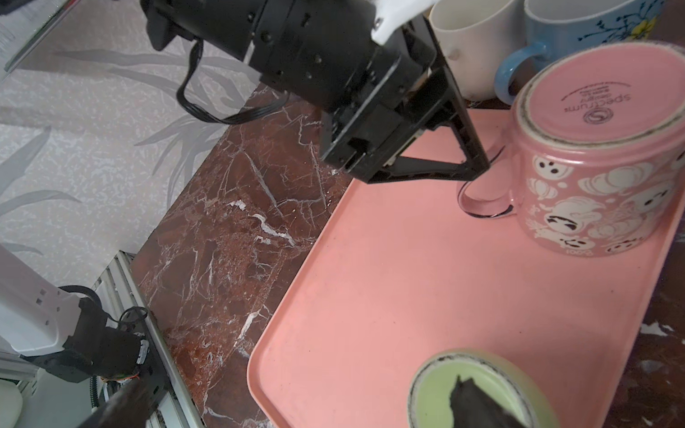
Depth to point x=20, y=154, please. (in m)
roughly 0.489 meters
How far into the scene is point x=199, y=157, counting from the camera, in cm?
roughly 73.2 centimeters
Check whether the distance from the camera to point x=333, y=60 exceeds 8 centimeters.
yes
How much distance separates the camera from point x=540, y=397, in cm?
roughly 17.4 centimeters
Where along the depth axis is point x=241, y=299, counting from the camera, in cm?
roughly 40.8 centimeters
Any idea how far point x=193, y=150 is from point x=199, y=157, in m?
roughly 0.022 meters
